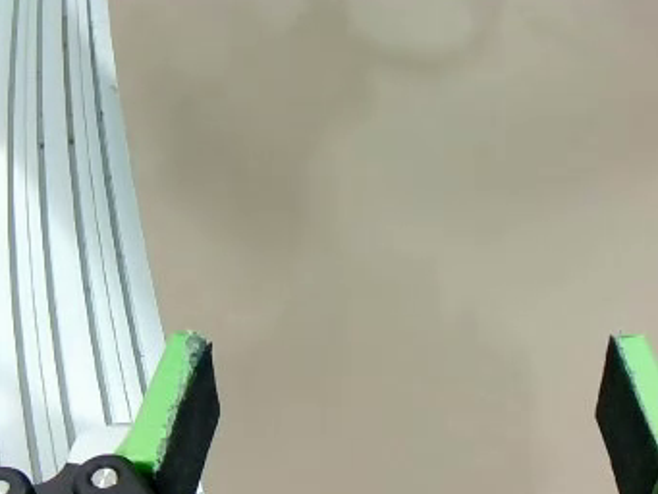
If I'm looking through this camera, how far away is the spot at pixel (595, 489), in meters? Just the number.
0.335
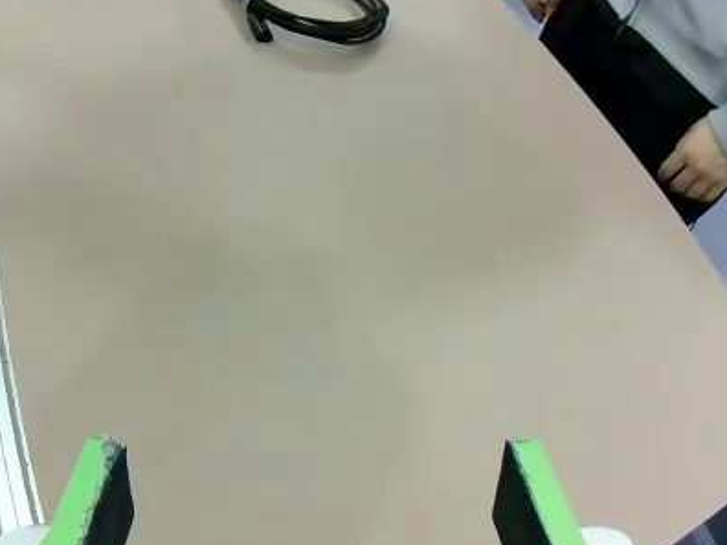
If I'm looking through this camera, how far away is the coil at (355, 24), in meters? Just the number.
0.609
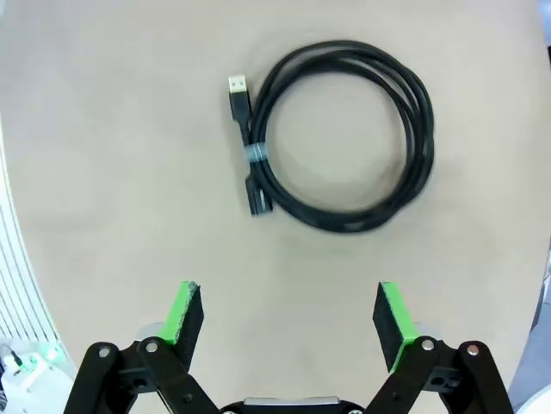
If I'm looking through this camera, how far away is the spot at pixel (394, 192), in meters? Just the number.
0.236
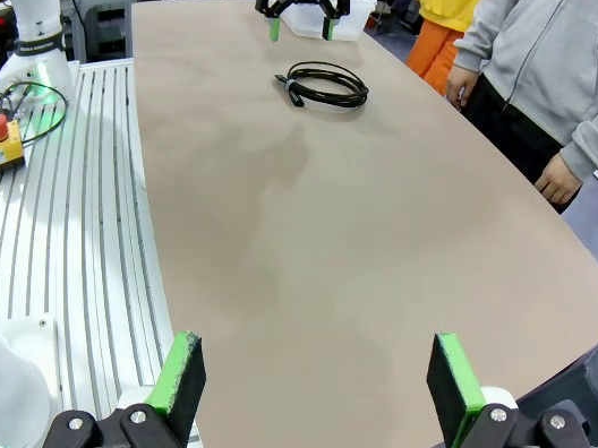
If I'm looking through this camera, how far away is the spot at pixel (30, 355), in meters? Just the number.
0.421
